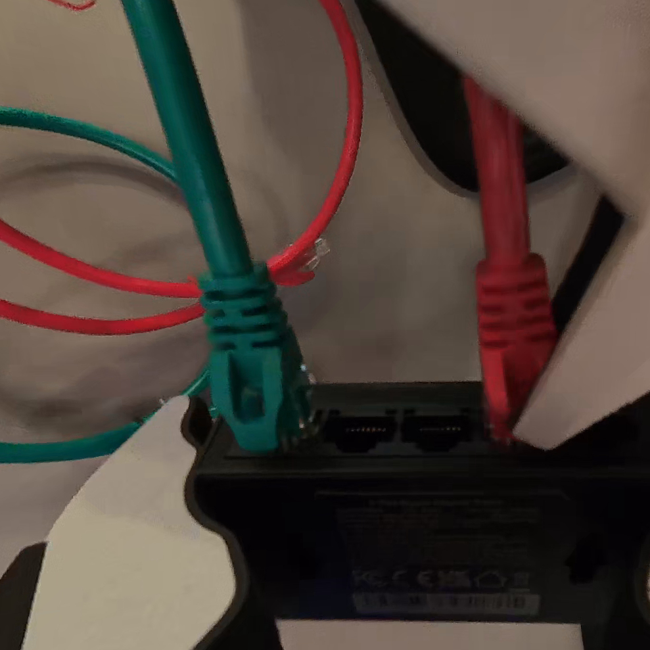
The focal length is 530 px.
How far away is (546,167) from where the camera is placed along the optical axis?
0.970 ft

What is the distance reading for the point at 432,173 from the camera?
0.295 metres

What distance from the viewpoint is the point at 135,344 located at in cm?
25.4

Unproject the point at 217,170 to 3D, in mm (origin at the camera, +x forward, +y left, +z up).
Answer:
(82, 13, 19)

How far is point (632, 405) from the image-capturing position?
0.291 feet

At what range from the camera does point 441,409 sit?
94 mm

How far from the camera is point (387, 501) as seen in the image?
0.086 meters

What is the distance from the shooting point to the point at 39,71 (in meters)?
0.261

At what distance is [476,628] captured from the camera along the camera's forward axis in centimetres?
26.9

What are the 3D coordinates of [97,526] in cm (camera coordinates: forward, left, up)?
(8.9, 3.4, -3.3)

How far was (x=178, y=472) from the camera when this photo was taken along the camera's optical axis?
99mm

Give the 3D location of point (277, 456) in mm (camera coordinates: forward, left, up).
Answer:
(92, 7, -23)
